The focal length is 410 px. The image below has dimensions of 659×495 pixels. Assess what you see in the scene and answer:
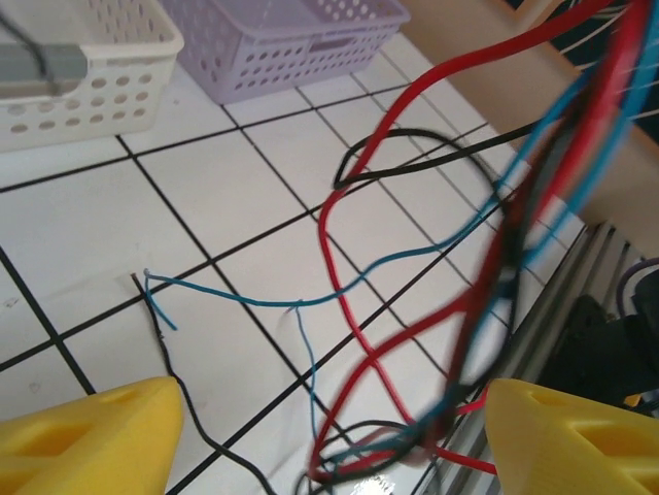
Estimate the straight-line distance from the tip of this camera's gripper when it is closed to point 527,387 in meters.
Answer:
0.042

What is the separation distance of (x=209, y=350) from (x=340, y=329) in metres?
0.095

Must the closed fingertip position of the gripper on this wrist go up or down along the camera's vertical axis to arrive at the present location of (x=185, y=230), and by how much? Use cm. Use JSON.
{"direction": "up", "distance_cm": 4.8}

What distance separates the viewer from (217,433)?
22.5 centimetres

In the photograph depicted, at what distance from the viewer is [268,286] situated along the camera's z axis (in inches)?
11.38

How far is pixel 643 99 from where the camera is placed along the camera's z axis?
0.526 meters

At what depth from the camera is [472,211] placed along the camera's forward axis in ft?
1.495

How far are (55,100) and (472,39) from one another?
59.6cm

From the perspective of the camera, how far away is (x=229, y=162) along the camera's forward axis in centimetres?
33.3

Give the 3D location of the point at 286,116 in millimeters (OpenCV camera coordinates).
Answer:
(-40, -131, 398)

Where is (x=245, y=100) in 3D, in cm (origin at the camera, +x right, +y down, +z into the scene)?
(-7.7, -14.1, 38.3)

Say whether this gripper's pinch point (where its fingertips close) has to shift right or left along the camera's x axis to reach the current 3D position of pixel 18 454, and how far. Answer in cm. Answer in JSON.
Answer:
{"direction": "left", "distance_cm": 5.0}

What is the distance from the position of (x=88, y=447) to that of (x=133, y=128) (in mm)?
287

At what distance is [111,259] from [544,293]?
414 millimetres

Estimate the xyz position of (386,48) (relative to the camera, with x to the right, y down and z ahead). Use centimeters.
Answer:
(8.4, -28.5, 57.6)

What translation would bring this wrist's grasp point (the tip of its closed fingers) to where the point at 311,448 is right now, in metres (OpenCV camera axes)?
(-0.011, 0.086, 0.152)

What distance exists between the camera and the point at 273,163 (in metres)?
0.356

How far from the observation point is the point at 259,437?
23.4 cm

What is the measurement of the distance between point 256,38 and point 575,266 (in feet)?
1.451

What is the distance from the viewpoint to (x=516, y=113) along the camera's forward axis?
2.065 feet

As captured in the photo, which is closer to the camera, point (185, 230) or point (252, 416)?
point (252, 416)

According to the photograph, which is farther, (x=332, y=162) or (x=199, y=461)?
(x=332, y=162)

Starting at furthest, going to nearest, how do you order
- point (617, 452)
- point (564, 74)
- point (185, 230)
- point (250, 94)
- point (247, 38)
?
point (564, 74), point (250, 94), point (247, 38), point (185, 230), point (617, 452)

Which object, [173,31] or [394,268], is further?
[394,268]

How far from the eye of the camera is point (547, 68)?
58.1 centimetres

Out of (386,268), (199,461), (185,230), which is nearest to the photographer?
(199,461)

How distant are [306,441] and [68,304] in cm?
15.8
